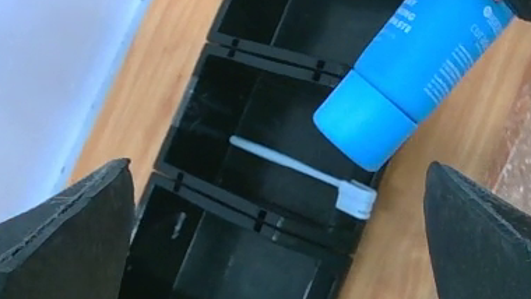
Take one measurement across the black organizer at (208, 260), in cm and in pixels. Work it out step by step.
Actual size ≈ 18.2 cm
Edge pixels: (176, 112), (375, 186)
Size in the image = sqrt((375 - 176)^2 + (186 - 112)^2) = 212 px
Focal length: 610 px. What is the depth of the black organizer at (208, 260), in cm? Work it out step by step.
Distance from the camera = focal length * actual size / size in the image = 610 * 18.2 / 212 = 52.4 cm
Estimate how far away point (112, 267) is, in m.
0.13
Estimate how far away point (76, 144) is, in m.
0.71
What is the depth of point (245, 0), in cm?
54.9
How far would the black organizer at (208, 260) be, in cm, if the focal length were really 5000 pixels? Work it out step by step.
Distance from the camera = focal length * actual size / size in the image = 5000 * 18.2 / 212 = 429.2 cm
